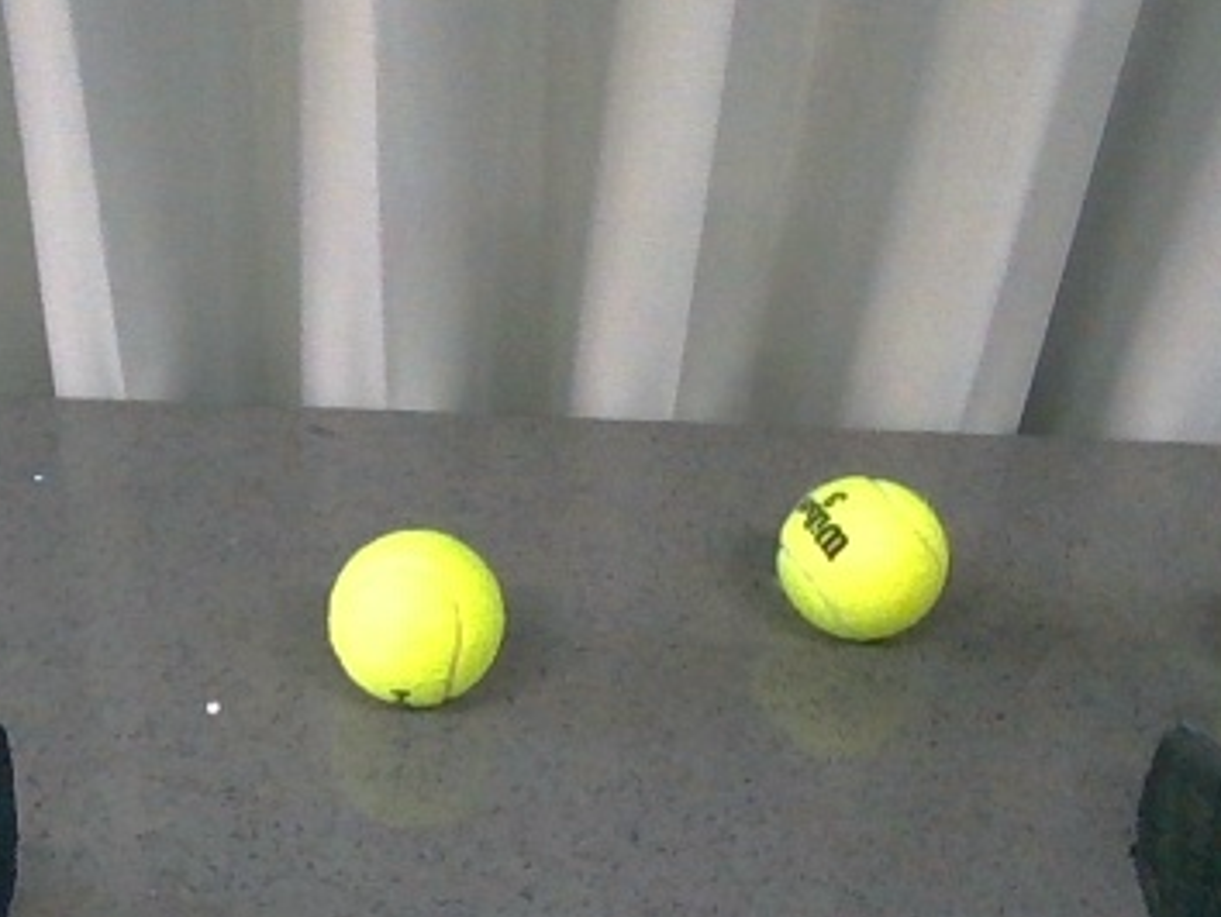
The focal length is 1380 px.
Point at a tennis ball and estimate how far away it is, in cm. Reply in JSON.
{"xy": [415, 611], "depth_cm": 50.7}
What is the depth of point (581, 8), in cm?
65.1
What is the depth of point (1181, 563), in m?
0.657
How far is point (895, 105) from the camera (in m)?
0.678
